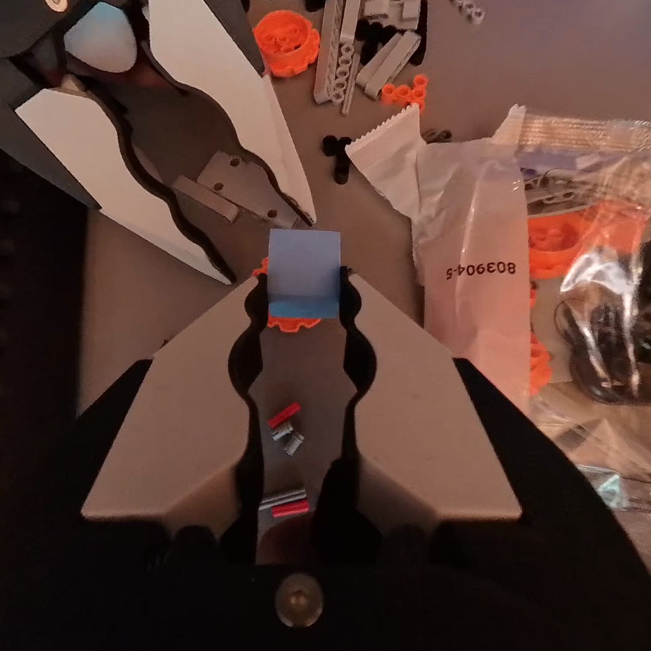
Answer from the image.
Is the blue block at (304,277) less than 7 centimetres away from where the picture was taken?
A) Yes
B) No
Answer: B)
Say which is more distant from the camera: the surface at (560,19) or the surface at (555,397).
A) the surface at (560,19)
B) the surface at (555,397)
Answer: A)
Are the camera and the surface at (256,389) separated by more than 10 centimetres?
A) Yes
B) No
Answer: A)
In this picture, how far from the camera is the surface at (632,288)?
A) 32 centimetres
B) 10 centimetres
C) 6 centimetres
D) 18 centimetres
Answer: D)
